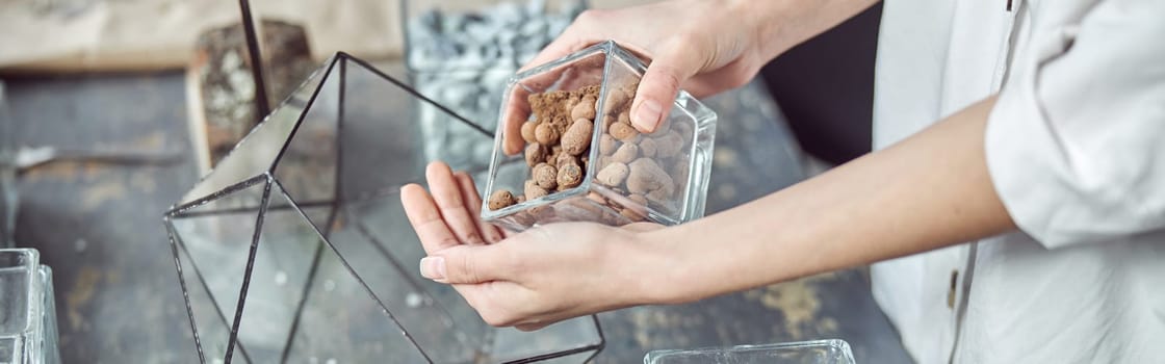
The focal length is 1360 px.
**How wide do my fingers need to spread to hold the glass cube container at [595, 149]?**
108 mm.

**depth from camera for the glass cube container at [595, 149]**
770 mm.

